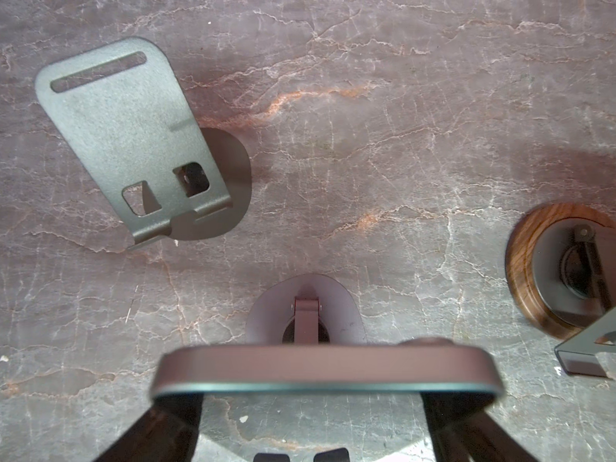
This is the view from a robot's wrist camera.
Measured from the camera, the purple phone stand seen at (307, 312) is 0.170 metres away.
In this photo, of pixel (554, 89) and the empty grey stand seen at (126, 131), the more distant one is pixel (554, 89).
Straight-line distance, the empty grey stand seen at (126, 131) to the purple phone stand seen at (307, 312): 0.136 metres.
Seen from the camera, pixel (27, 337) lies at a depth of 0.188 metres.
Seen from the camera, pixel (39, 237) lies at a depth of 0.198 metres.
